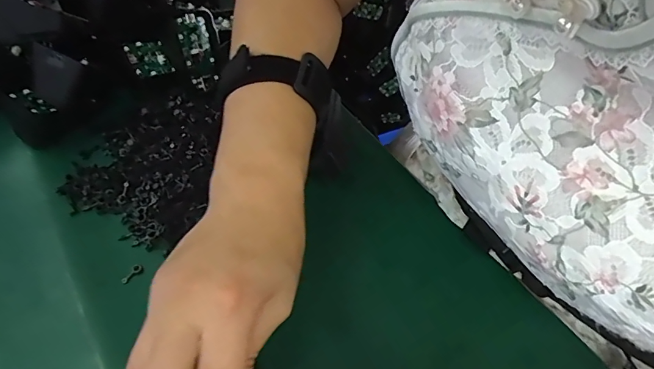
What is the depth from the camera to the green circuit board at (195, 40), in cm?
38.5
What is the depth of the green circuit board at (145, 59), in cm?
38.2
